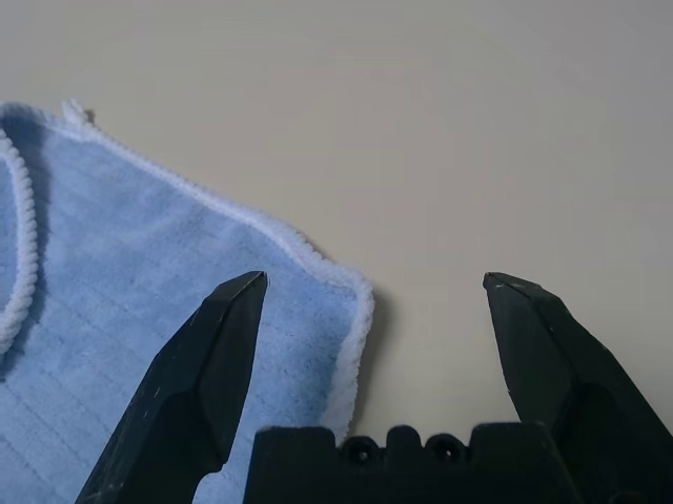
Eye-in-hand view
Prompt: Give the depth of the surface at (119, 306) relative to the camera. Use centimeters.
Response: 18.0 centimetres

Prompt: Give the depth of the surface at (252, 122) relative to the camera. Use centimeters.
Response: 25.1 centimetres

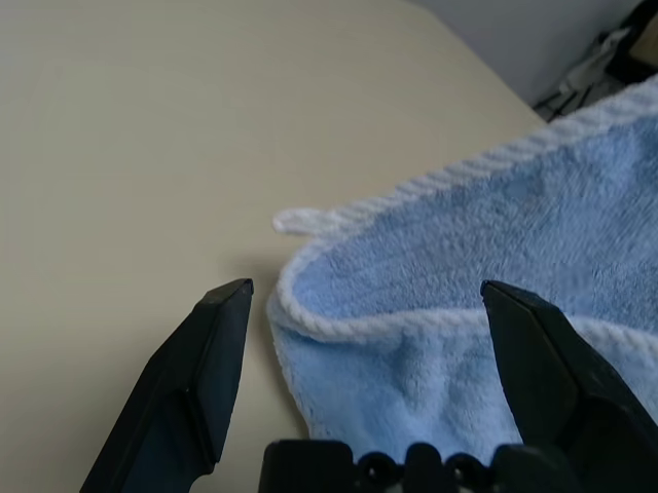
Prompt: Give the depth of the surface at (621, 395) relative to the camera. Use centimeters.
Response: 7.0 centimetres

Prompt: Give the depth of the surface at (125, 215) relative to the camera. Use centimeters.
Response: 21.0 centimetres

